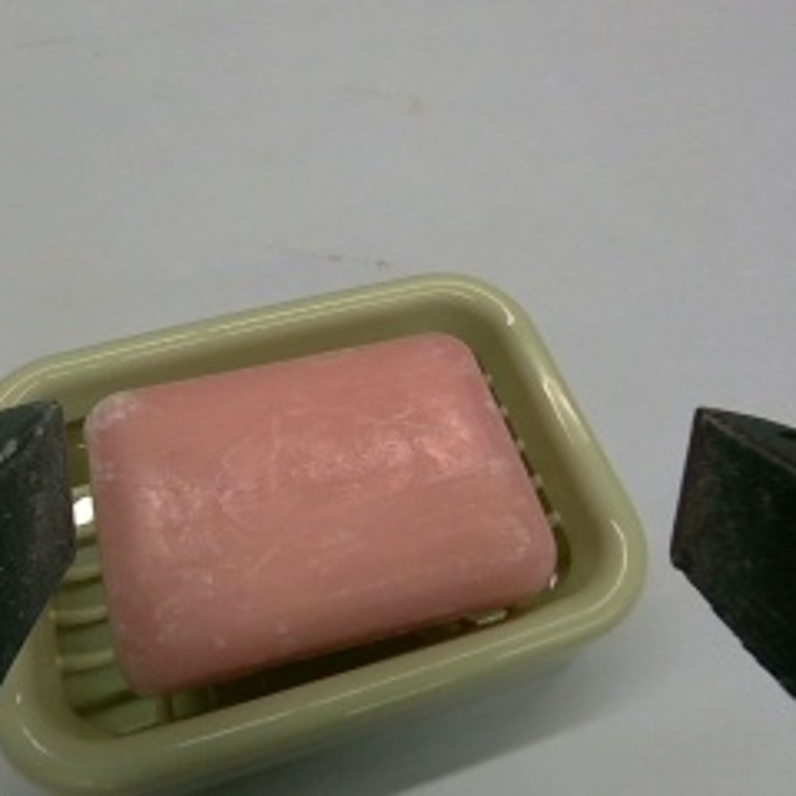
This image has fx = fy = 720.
Input: Set the gripper width for the pink soap bar: how wide is it?
Output: 5.1 centimetres.
Input: Measure longest side of the pink soap bar.
Output: 7.4 centimetres.
